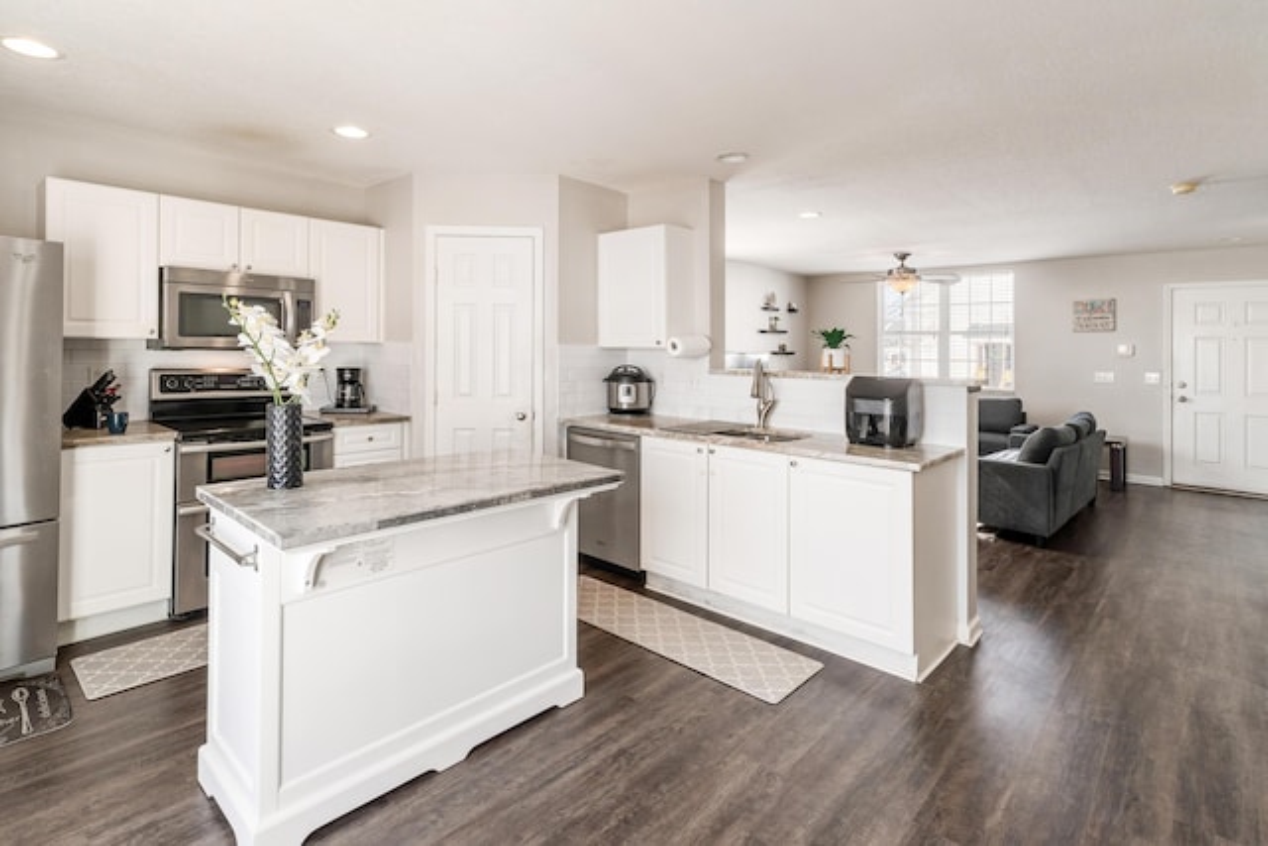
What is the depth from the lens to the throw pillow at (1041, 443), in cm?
501.2
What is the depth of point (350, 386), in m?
4.44
